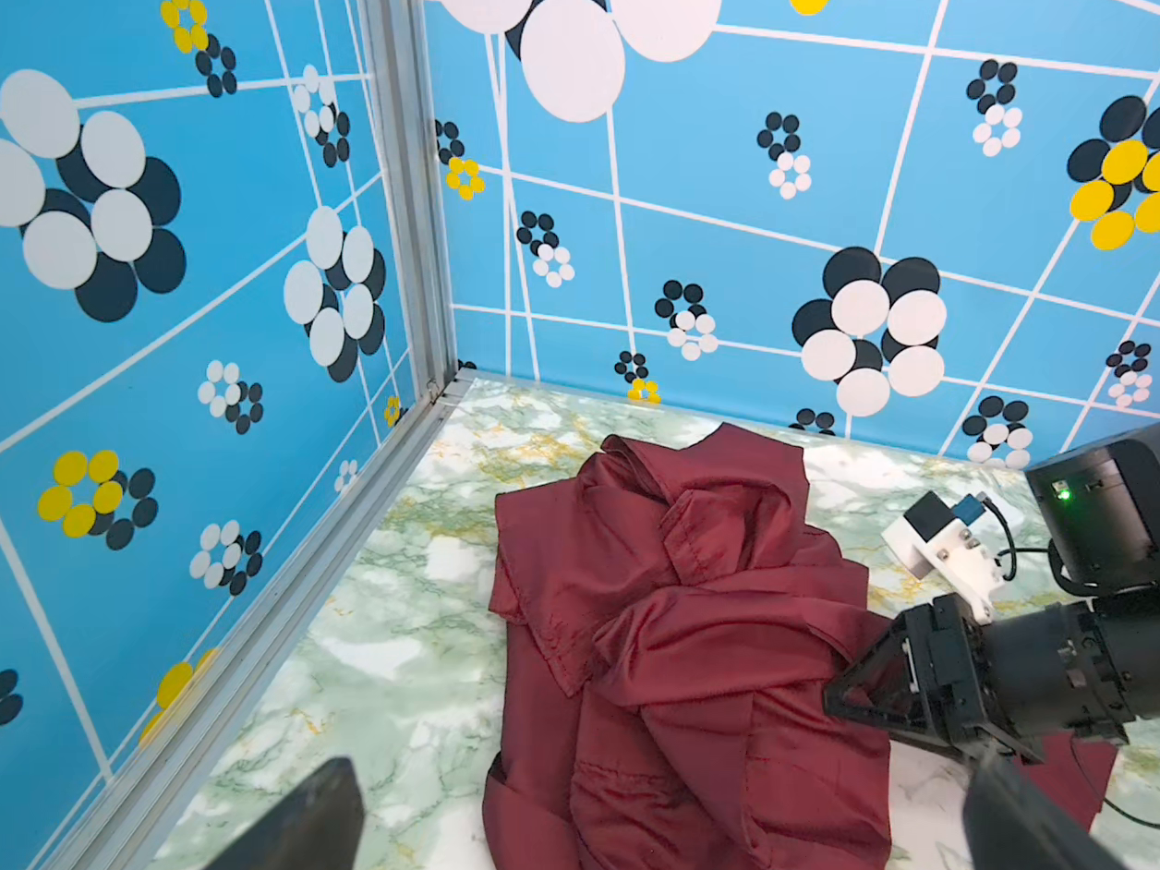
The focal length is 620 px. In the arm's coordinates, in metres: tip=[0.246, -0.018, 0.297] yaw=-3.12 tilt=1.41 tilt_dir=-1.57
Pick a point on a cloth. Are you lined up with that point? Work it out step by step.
Cloth: at (692, 608)
Going straight down, the gripper lands: below the picture
Error right in the picture ≈ 0.053 m
Error up in the picture ≈ 0.206 m
Picture right, in the arm's axes = (cos(yaw), sin(yaw)) = (cos(-3.12), sin(-3.12)) = (-1.000, -0.022)
Picture up, in the arm's axes = (-sin(yaw), cos(yaw)) = (0.022, -1.000)
Move = error right × picture right + error up × picture up = 0.053 × (-1.000, -0.022) + 0.206 × (0.022, -1.000) = (-0.048, -0.207) m
New position = tip + move = (0.246, -0.018) + (-0.048, -0.207) = (0.198, -0.225) m
Distance to move = √((-0.048)² + (-0.207)²) = 0.212 m
Lined up (within 0.02 m)? 0.212 ≥ 0.02, so no
